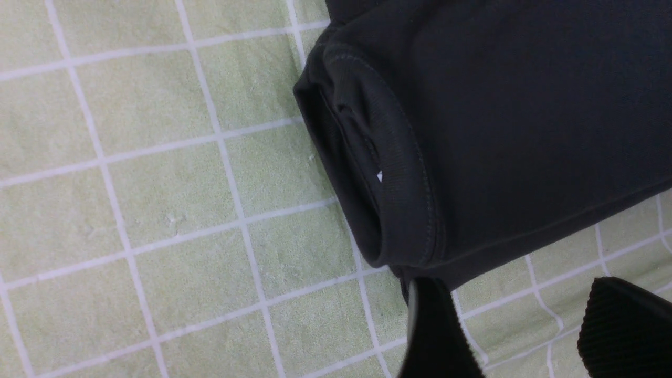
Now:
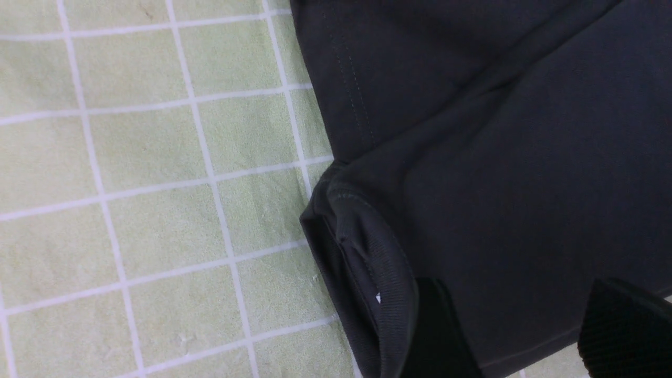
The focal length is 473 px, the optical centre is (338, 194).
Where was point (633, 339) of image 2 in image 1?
on the gripper
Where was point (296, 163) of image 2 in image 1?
[288, 28]
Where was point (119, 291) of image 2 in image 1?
[98, 168]
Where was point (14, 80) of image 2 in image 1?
out of view
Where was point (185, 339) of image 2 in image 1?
[173, 219]
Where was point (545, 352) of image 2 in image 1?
[553, 236]
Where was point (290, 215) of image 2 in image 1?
[282, 88]
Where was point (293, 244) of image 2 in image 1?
[286, 121]
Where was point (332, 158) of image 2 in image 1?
[328, 22]
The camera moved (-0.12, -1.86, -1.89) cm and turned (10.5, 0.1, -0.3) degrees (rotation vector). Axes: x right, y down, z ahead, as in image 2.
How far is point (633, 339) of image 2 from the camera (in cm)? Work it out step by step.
Match in image 1: it moves with the camera, so can't triangulate
Depth ≈ 9.8 cm
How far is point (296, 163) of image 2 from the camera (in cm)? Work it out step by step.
Match in image 1: (288, 28)
Lens distortion: small
Without the rotation = (288, 28) rotated by (-10.5, -0.1, 0.3) degrees = (290, 120)
Disparity in y = 120 - 163 = -43 px
Pixels from centre = 120 - 194 = -74 px
Depth = (focal length * move down - pixels from centre * move ahead) / disparity = (473 * (-1.86) - (-74) * (-1.89)) / (-43) = (-879.78 - 139.86) / (-43) = -1019.64 / (-43) = 23.7 cm
